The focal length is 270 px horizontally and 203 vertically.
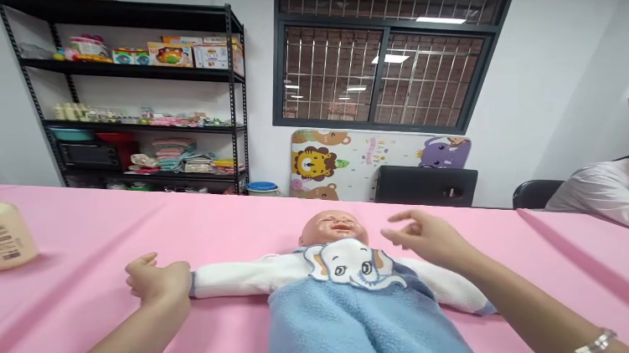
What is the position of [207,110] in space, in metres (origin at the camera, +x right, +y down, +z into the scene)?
(-0.883, -0.715, 2.289)

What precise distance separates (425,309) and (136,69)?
8.843ft

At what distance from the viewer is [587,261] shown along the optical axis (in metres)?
0.509

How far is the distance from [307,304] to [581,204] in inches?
49.20

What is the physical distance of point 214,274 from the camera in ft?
1.124

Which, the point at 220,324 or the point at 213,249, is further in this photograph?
the point at 213,249

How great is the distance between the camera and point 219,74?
1892mm

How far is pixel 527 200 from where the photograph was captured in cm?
129.2

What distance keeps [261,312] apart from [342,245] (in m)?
0.162

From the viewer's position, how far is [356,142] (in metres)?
2.416

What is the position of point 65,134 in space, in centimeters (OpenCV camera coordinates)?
(-207.7, -46.2, 227.4)

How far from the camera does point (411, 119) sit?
109.36 inches

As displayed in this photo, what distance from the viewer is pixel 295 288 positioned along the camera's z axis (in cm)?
28.7

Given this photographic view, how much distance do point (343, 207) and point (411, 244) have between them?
1.522ft

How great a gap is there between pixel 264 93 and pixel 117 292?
2180 millimetres

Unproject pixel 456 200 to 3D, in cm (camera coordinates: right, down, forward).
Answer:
(135.5, 31.3, 254.9)

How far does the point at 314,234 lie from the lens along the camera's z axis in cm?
41.0

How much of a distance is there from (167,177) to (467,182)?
9.127ft

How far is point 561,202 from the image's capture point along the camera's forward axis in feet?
3.672
